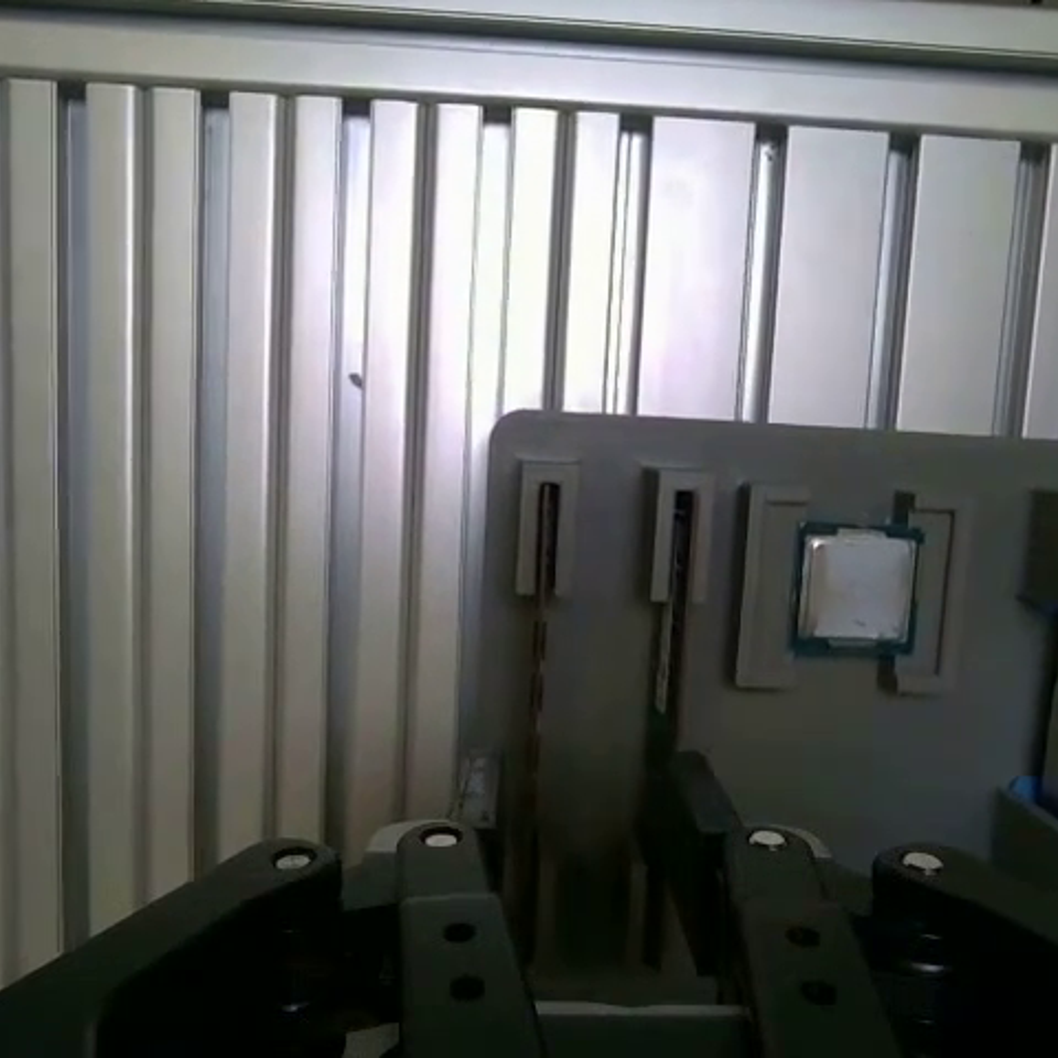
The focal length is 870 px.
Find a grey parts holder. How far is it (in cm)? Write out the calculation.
Pixel: (869, 750)
Edges: (477, 675), (1045, 708)
Size in the image = √((1045 - 477)² + (708 - 675)²) = 569 px
Physical size ≈ 17.3 cm
Depth = focal length · physical size / size in the image = 870 · 17.3 / 569 = 26.5 cm
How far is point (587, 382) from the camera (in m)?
0.26
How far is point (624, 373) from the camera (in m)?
0.26
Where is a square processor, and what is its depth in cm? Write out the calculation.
Pixel: (856, 605)
Edges: (854, 650), (858, 525)
Size in the image = √((858 - 854)² + (650 - 525)²) = 125 px
Physical size ≈ 3.6 cm
Depth = focal length · physical size / size in the image = 870 · 3.6 / 125 = 25.1 cm
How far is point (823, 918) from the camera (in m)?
0.09
